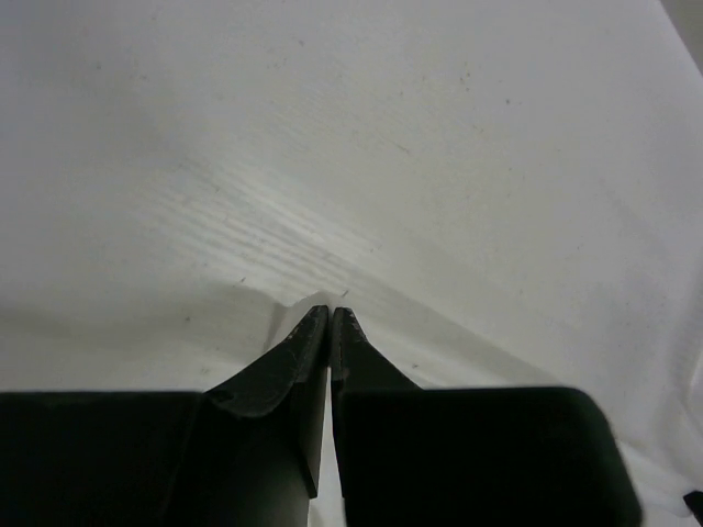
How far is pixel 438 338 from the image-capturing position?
0.26m

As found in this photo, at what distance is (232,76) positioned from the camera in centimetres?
18.3

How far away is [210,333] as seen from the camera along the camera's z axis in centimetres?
18.5

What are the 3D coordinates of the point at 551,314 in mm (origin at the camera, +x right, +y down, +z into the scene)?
(159, 34, 324)

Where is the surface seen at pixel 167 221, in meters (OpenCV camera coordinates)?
(-0.071, -0.020, 0.173)

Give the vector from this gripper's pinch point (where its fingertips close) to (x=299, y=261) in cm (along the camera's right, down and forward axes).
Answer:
(-1.6, -2.0, 5.7)

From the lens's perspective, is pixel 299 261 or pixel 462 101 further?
pixel 462 101

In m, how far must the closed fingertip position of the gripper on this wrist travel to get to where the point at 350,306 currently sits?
0.07

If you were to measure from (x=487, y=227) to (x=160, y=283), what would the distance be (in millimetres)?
200

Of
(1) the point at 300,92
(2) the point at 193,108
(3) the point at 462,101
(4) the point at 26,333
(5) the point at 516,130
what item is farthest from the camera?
(5) the point at 516,130

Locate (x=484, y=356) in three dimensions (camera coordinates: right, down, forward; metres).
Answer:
(0.094, 0.058, 0.285)

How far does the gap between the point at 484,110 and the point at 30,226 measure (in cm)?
24.9

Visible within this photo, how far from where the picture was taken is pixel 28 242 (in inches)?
5.85

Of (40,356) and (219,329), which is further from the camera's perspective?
(219,329)

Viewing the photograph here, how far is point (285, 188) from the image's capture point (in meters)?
0.20

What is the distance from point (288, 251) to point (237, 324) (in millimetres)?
41

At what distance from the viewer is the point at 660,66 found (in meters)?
0.39

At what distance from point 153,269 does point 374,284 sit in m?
0.11

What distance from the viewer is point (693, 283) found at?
469 millimetres

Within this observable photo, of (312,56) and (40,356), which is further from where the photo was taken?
(312,56)

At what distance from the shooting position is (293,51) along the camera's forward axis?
19.8cm

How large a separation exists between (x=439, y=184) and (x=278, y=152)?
0.10 m

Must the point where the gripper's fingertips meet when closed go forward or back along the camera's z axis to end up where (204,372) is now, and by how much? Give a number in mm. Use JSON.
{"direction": "forward", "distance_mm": 35}

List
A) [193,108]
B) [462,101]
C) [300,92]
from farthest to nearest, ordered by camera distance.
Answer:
[462,101] > [300,92] > [193,108]

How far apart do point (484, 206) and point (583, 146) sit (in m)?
0.13

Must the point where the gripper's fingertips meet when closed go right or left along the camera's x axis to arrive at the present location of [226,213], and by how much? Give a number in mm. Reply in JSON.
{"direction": "left", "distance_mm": 46}

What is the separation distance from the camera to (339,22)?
0.689 feet
